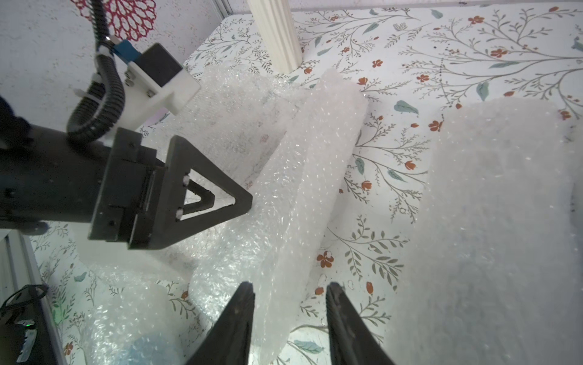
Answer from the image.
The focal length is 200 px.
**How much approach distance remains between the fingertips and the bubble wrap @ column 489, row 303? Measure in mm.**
10mm forward.

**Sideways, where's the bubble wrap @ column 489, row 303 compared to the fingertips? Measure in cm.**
Looks like 10.9cm to the right.

